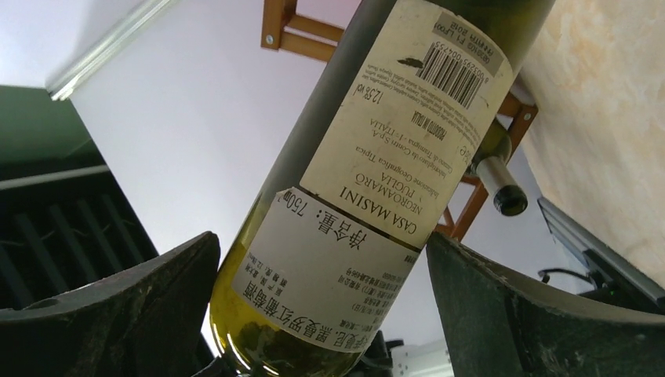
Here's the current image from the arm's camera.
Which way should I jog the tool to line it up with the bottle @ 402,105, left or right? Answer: From what I can see, right.
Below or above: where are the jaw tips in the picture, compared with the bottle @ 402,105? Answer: In the picture, the jaw tips are below the bottle @ 402,105.
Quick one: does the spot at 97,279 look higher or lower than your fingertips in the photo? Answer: In the photo, the spot at 97,279 appears lower than the fingertips.
